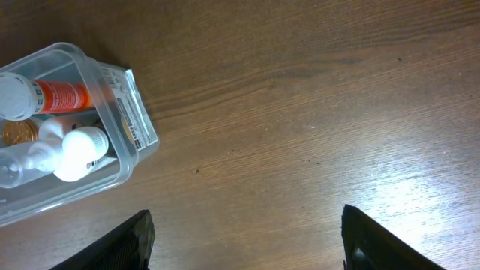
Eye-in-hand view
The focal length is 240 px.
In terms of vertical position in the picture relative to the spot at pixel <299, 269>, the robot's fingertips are further up.
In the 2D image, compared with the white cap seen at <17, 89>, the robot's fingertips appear lower.
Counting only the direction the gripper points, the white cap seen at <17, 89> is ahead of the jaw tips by 9.6 cm.
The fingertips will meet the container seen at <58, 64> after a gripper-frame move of 16.5 cm left, 3.8 cm up and 15.5 cm forward.
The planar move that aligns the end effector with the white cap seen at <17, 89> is 15.7 cm left and 2.9 cm up.
